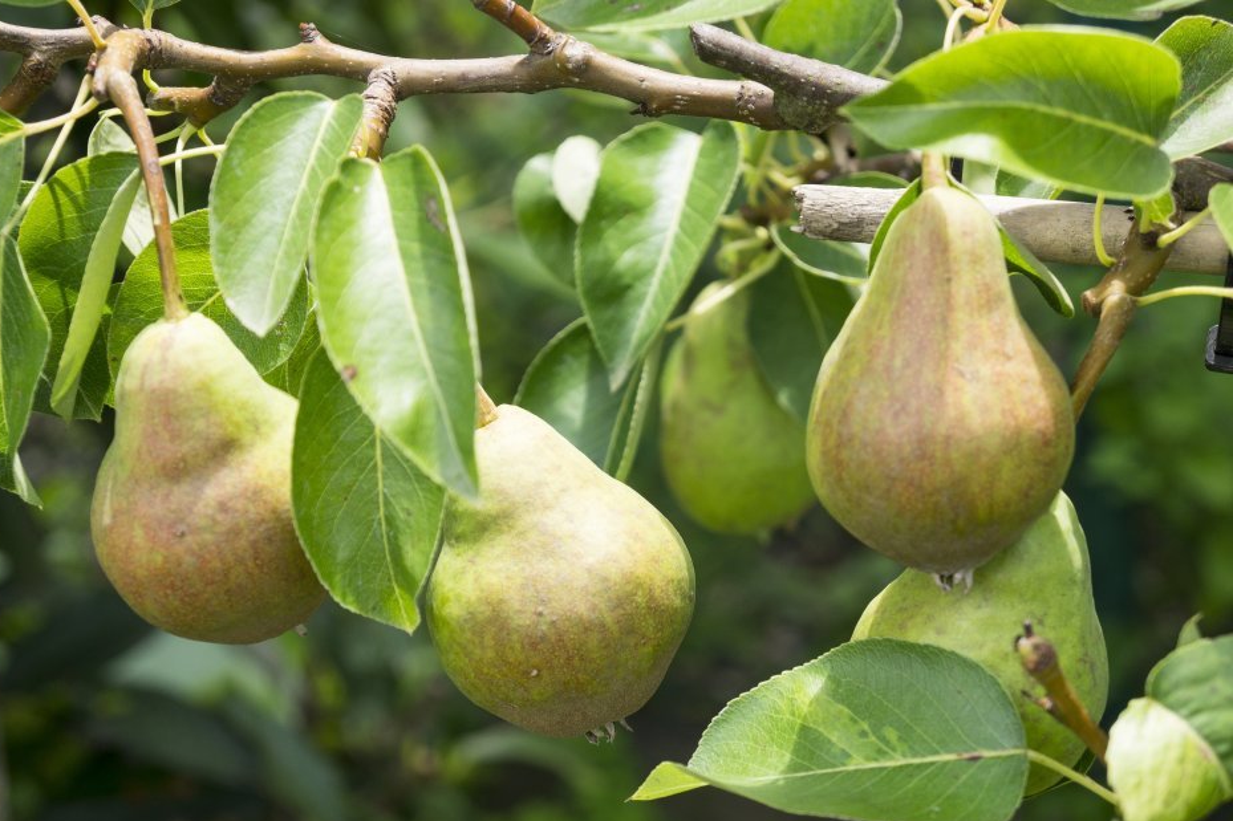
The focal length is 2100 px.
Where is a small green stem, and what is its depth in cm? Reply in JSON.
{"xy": [52, 155], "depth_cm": 54.2}
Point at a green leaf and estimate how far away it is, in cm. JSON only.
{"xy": [871, 742], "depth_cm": 50.3}
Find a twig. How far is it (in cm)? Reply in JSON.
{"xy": [146, 146], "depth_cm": 49.8}
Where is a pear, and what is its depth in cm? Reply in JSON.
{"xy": [939, 398], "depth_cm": 48.6}
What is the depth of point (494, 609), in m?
0.515
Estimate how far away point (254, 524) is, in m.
0.511
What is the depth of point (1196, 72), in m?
0.519
